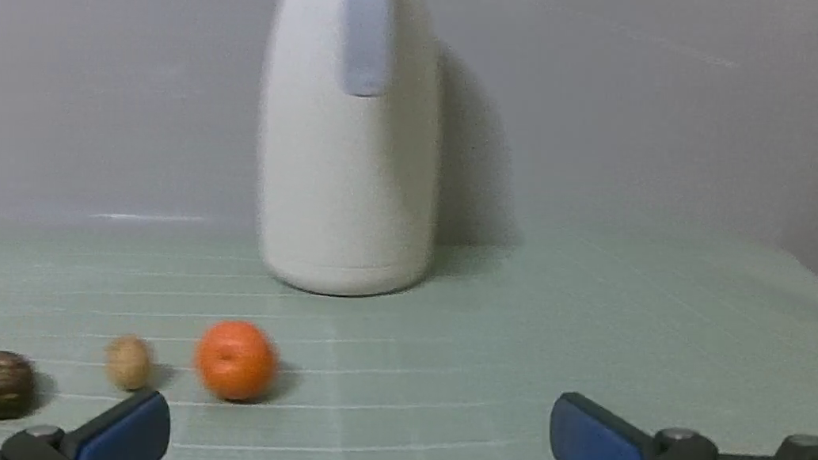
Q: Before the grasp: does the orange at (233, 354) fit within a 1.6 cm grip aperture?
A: no
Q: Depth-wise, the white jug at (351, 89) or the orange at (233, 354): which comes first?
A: the orange
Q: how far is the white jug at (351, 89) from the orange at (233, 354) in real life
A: ~14.9 cm
